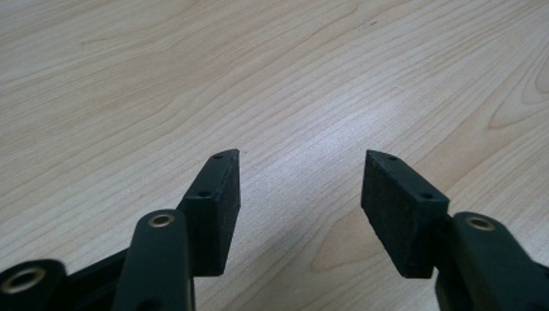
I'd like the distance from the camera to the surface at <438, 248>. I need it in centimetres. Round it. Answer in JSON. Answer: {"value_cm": 7}
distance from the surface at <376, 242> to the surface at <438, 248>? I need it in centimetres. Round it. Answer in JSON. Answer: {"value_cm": 6}
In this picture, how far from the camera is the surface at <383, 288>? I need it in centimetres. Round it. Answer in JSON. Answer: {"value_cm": 12}
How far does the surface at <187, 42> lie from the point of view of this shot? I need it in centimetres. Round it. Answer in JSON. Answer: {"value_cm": 20}
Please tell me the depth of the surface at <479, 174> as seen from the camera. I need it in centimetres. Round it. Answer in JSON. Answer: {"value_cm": 14}
